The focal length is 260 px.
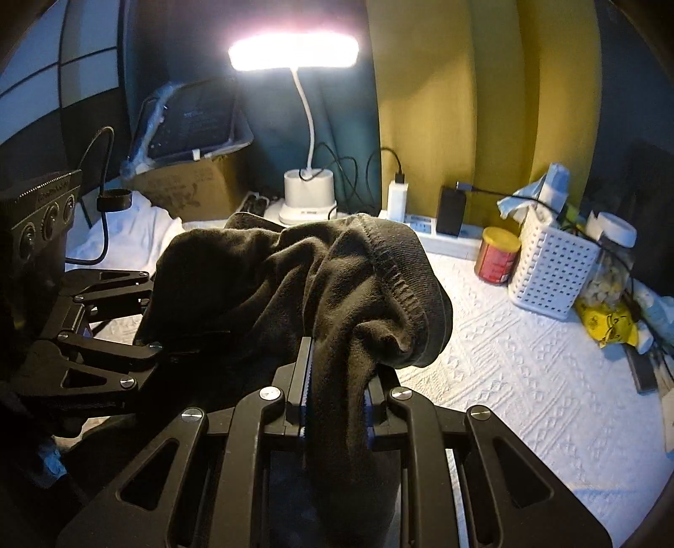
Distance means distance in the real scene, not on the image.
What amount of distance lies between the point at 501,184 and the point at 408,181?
15.2cm

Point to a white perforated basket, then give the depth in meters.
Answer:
(551,269), 0.224 meters

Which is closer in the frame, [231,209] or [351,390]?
[351,390]

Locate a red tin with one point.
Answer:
(496, 256)

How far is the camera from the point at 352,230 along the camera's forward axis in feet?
0.40

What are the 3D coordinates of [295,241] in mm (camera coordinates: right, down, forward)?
(-24, -18, 153)

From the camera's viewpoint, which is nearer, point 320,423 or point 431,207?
point 320,423

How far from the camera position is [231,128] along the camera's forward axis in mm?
378

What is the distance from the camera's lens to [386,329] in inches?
3.75

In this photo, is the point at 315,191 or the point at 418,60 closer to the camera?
the point at 418,60

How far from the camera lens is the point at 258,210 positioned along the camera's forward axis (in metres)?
0.46

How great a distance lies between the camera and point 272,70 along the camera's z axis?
0.34 m

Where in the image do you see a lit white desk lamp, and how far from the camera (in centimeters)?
(310, 201), 46.5 centimeters

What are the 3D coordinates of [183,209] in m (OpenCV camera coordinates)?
(-0.305, -0.127, 0.444)

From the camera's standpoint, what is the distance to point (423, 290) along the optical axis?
4.13 inches

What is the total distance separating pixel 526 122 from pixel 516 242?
18.4 centimetres

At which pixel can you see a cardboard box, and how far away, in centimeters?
(190, 185), 41.2 centimeters

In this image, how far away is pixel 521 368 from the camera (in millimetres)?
203

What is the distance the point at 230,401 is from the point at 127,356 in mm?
62

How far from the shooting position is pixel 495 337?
9.48 inches

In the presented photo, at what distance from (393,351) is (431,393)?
148mm
